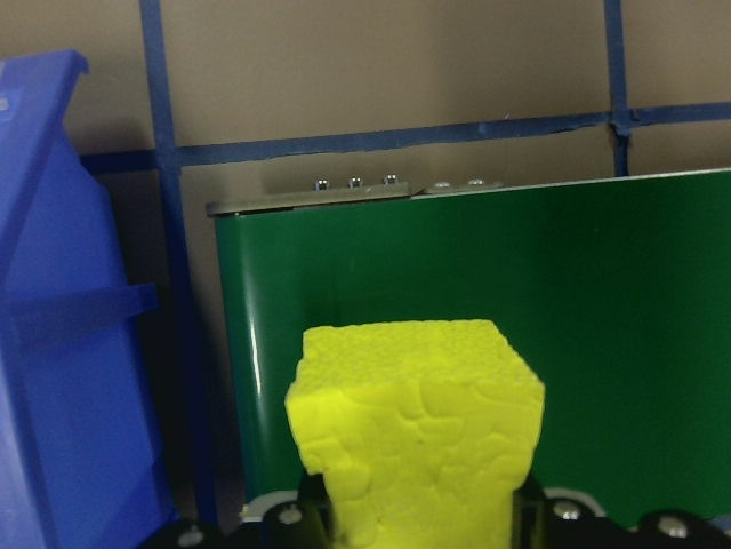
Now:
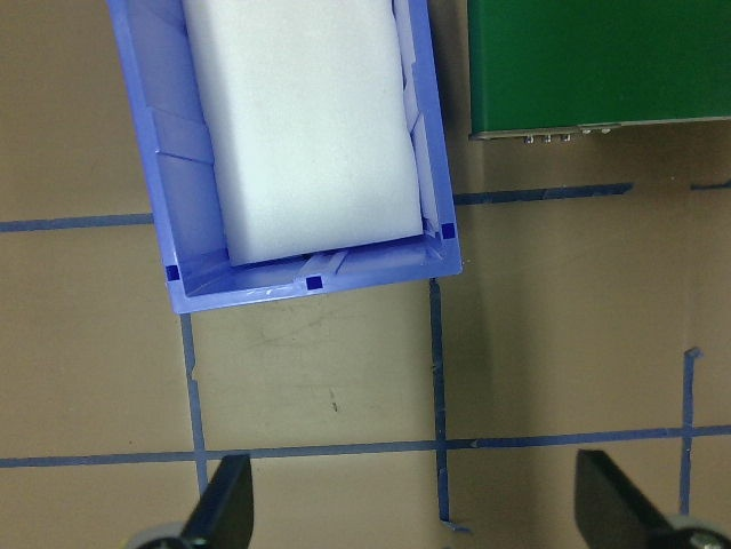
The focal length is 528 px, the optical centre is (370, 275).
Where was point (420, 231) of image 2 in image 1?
out of view
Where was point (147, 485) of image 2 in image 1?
out of view
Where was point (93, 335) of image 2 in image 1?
out of view
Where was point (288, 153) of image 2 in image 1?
out of view
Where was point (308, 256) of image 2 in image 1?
out of view
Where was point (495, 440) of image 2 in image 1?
out of view
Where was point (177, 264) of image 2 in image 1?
out of view
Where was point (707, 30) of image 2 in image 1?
[649, 380]
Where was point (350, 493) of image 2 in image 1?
out of view
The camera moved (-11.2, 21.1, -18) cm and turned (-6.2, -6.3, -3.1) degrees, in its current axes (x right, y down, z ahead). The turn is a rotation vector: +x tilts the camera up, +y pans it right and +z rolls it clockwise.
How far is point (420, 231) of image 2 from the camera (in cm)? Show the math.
In image 1: out of view, so can't triangulate
Estimated depth ~ 45.8 cm
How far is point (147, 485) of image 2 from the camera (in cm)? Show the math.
In image 1: out of view, so can't triangulate
Estimated depth ~ 54.0 cm
